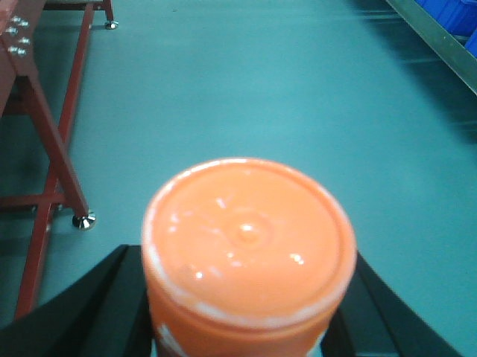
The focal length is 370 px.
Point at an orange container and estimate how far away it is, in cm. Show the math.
Location: (249, 245)
Edges: (142, 257), (355, 257)
Size in pixels = 355 - 142 = 213 px
True size ≈ 5.1 cm
Depth = focal length × true size / size in pixels = 370 × 5.1 / 213 = 8.9 cm
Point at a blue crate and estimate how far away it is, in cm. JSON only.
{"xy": [456, 15], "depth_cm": 157.7}
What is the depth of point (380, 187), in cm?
149.3
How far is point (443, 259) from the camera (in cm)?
132.1
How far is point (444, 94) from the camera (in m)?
1.894
